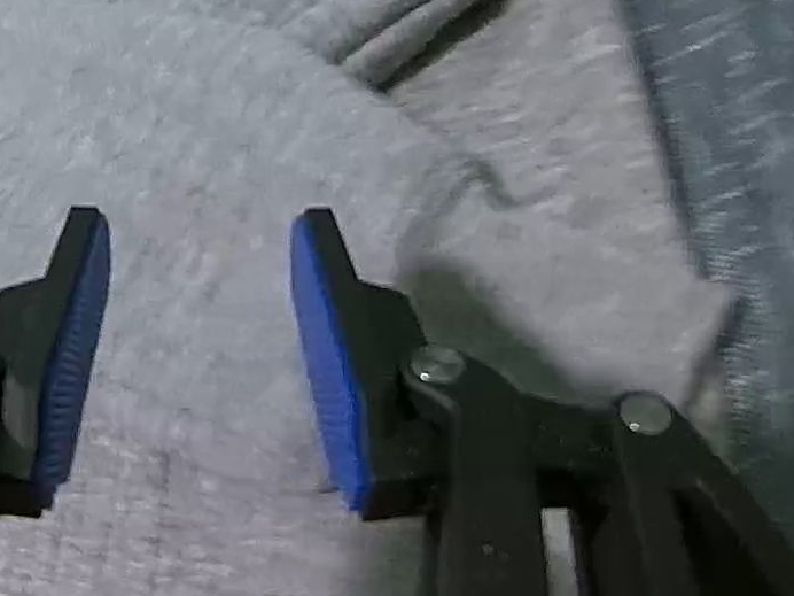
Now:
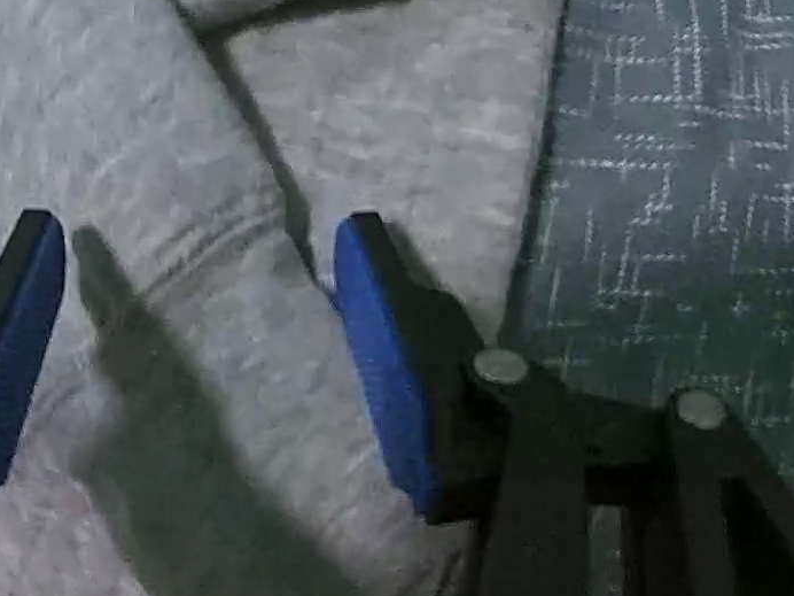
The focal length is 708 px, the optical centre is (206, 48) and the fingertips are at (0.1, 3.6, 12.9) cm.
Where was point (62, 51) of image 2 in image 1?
[273, 124]
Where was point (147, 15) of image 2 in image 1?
[329, 76]
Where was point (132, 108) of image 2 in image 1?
[343, 132]
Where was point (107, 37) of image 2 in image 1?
[304, 100]
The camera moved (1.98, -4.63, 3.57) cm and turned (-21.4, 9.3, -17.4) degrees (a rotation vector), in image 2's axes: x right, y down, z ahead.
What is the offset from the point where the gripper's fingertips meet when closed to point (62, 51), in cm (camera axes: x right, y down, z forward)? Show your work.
In image 1: (273, 124)
Lens distortion: small
Corrected for the turn = (273, 124) rotated by (21.4, -9.3, 17.4) degrees = (173, -142)
Parallax in y = -142 − 51 = -193 px
Pixels from centre = -142 − 48 = -190 px
Depth = (focal length × move down − pixels from centre × move ahead) ÷ parallax = (708 × (-4.63) − (-190) × 3.57) ÷ (-193) = (-3278.04 − (-678.3)) ÷ (-193) = -2599.74 ÷ (-193) = 13.5 cm
Right of the camera = (x − centre x) × depth ÷ focal length = (62 − 206) × 13.5 ÷ 708 = -2.7 cm
Down from the camera = (y − centre y) × depth ÷ focal length = (51 − 48) × 13.5 ÷ 708 = 0.1 cm
Offset = (right, down, depth) − fingertips = (-2.7, 0.1, 13.5) − (0.1, 3.6, 12.9) = (-2.8, -3.5, 0.6) cm
Would closing now pinch that exact spot? no
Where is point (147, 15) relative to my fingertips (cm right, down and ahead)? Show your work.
In image 1: (329, 76)
Lens distortion: small
Corrected for the turn = (329, 76) rotated by (21.4, -9.3, 17.4) degrees = (243, -172)
Parallax in y = -172 − 15 = -187 px
Pixels from centre = -172 − 48 = -220 px
Depth = (focal length × move down − pixels from centre × move ahead) ÷ parallax = (708 × (-4.63) − (-220) × 3.57) ÷ (-187) = (-3278.04 − (-785.4)) ÷ (-187) = -2492.64 ÷ (-187) = 13.3 cm
Right of the camera = (x − centre x) × depth ÷ focal length = (147 − 206) × 13.3 ÷ 708 = -1.1 cm
Down from the camera = (y − centre y) × depth ÷ focal length = (15 − 48) × 13.3 ÷ 708 = -0.6 cm
Offset = (right, down, depth) − fingertips = (-1.1, -0.6, 13.3) − (0.1, 3.6, 12.9) = (-1.2, -4.2, 0.4) cm
Would closing now pinch that exact spot? no
